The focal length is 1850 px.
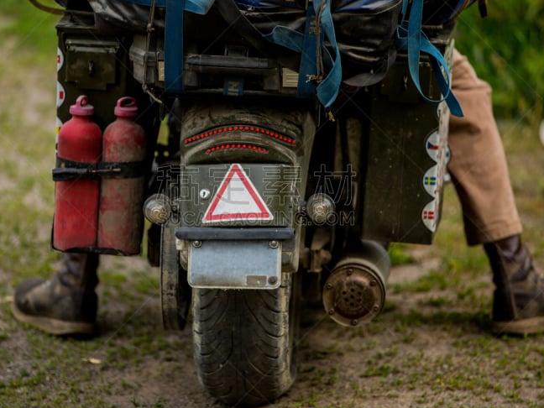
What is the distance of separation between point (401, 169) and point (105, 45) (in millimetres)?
1057

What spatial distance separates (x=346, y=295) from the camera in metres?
6.18

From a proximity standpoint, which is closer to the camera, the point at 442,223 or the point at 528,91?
the point at 442,223

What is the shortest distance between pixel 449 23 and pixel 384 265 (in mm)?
880

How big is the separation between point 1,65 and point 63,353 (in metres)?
7.91

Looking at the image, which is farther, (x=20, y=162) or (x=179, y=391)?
(x=20, y=162)

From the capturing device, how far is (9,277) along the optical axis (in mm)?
8811

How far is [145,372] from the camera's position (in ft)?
23.1

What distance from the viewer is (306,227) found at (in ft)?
20.7

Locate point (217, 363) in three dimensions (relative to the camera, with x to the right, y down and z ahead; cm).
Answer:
(-17, 50, 586)

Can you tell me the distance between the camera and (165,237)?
5806 mm

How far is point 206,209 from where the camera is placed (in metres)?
5.23

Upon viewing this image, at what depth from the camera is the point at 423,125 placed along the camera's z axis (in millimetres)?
5996

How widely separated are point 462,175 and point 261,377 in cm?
201

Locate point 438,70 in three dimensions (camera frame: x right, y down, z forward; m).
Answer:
(0.50, -0.40, 5.61)

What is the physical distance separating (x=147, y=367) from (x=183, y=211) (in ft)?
6.31

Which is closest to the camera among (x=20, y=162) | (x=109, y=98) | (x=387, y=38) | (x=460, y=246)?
(x=387, y=38)

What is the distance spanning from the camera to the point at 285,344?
19.2ft

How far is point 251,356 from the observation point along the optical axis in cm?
581

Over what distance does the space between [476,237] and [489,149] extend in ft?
1.37

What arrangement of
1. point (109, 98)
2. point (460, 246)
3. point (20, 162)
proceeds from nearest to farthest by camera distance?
point (109, 98) < point (460, 246) < point (20, 162)

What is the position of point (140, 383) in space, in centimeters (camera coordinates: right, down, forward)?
(-48, 66, 681)

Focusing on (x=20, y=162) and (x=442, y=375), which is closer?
(x=442, y=375)
